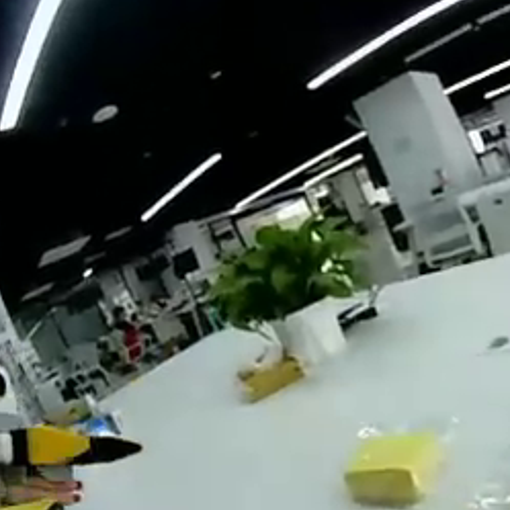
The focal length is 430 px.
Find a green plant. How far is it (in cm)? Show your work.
Position in the image: (302, 265)
Edge pixels: (211, 296), (359, 241)
Apparent span = sqrt((359 - 211)^2 + (296 - 241)^2) = 158 px
Actual span ≈ 36.2 cm
Distance from the camera = focal length * actual span / apparent span = 430 * 36.2 / 158 = 98.5 cm
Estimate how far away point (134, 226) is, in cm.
575.8
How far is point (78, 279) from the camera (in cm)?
581.5
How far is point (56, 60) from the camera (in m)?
2.222
